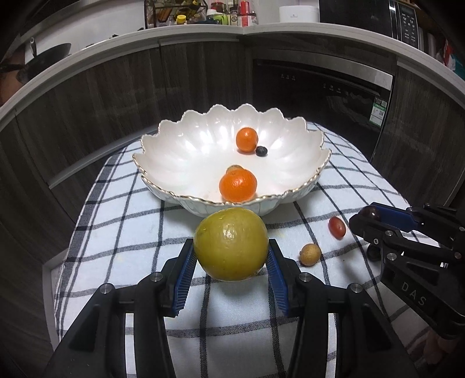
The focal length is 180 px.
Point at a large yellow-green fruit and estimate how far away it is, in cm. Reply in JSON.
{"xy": [231, 239], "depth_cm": 9.4}
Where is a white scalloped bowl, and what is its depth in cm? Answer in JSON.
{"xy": [183, 163], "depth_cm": 30.0}
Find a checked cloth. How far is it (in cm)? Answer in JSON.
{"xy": [230, 330], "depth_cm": 12.6}
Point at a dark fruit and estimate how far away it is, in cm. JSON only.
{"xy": [336, 226], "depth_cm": 18.7}
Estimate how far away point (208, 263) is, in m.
0.094
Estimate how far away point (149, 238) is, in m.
0.200
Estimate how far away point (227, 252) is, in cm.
9.1
